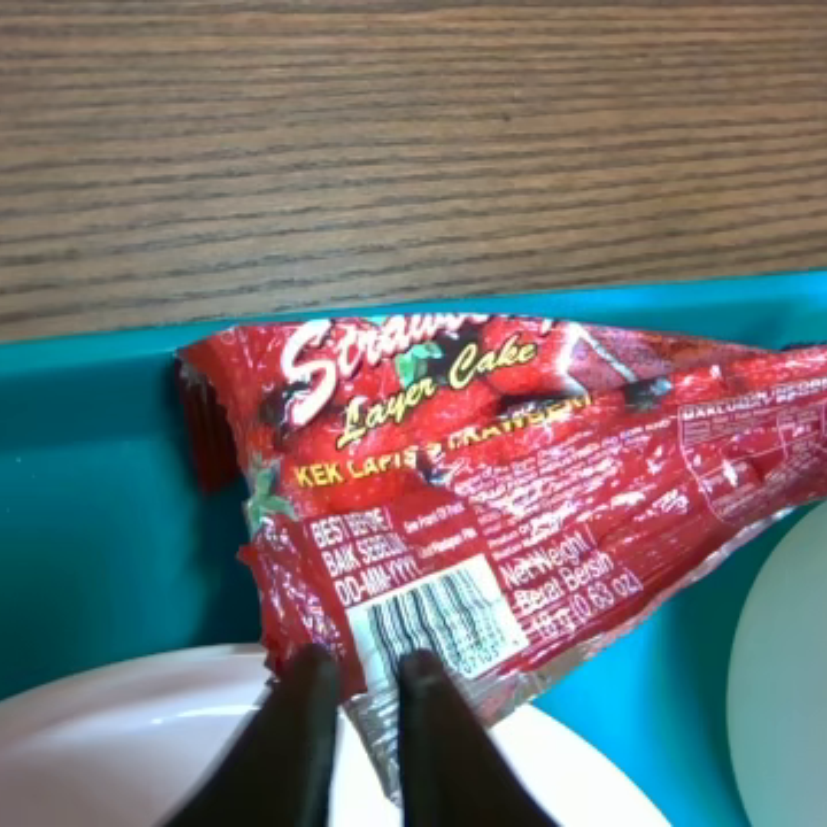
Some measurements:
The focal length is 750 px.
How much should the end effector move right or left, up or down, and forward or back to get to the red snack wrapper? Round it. right: 3 centimeters, then up: 1 centimeter, then forward: 4 centimeters
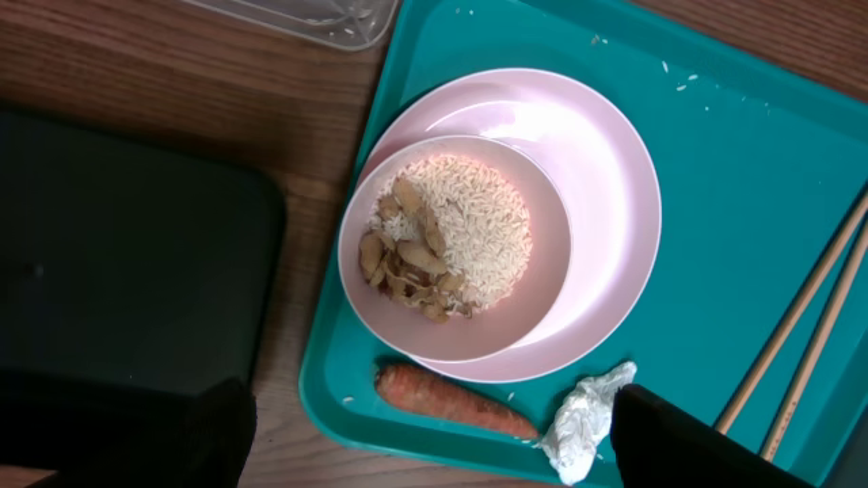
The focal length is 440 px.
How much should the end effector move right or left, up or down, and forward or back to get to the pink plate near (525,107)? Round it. right: 5 centimeters, then up: 3 centimeters, then forward: 19 centimeters
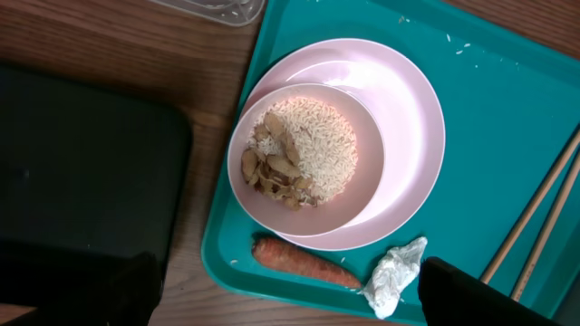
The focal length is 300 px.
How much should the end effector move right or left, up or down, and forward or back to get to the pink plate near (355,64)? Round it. right: 6 centimeters, then up: 4 centimeters, then forward: 19 centimeters
